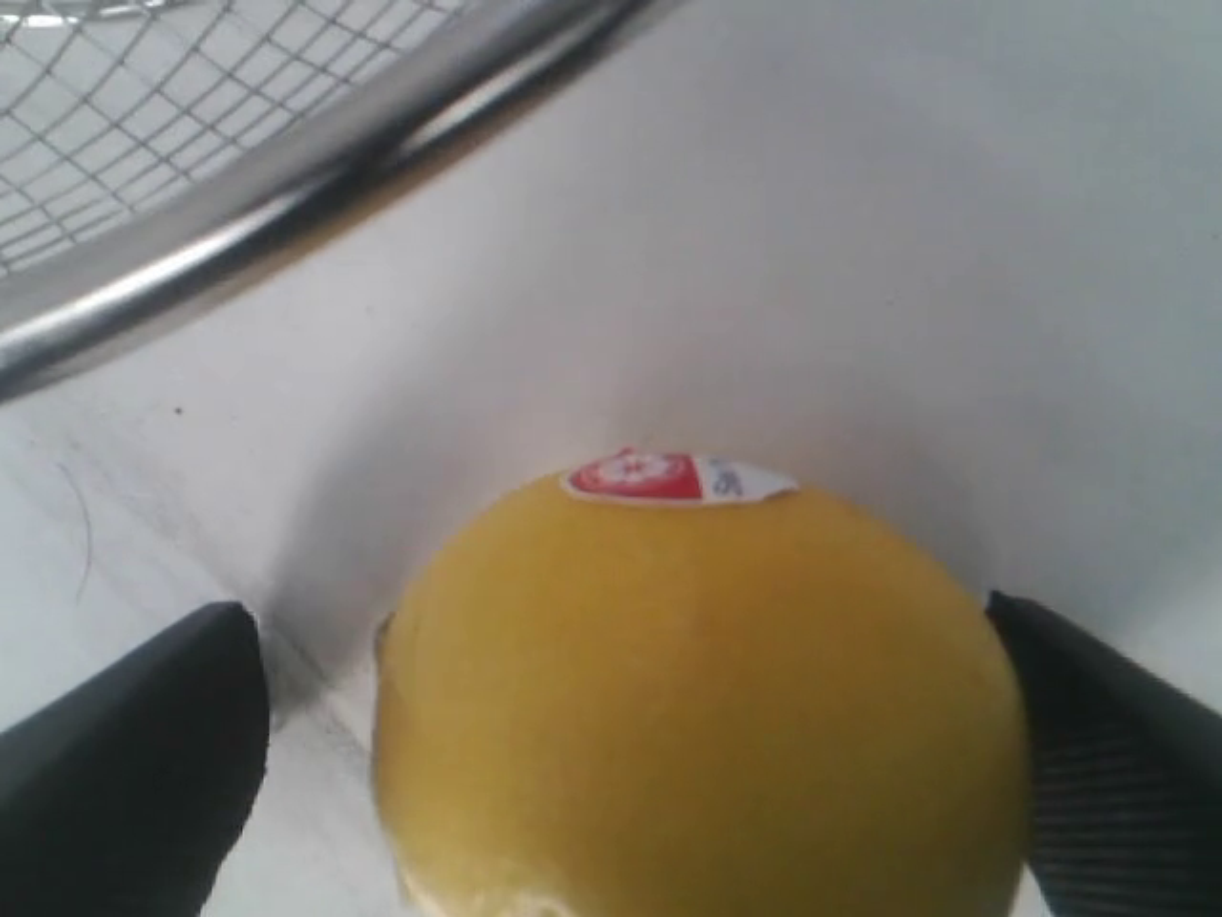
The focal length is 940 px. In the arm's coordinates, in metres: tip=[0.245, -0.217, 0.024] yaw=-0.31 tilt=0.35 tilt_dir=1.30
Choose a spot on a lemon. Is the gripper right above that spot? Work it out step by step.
Lemon: pixel (745, 707)
Going straight down, the gripper lands at: (621, 666)
Error right in the picture ≈ 0.011 m
Error up in the picture ≈ 0.010 m (as if seen from straight overhead; perspective puts the point's pixel below the landing spot)
Picture right, in the arm's axes = (cos(yaw), sin(yaw)) = (cos(-0.31), sin(-0.31)) = (0.952, -0.305)
Picture up, in the arm's axes = (-sin(yaw), cos(yaw)) = (0.305, 0.952)
Move = error right × picture right + error up × picture up = 0.011 × (0.952, -0.305) + 0.010 × (0.305, 0.952) = (0.014, 0.006) m
Target = tip + move = (0.245, -0.217) + (0.014, 0.006) = (0.259, -0.211) m
Distance to move = √(0.014² + 0.006²) = 0.015 m
Lined up (within 0.02 m)? 0.015 < 0.02, so yes
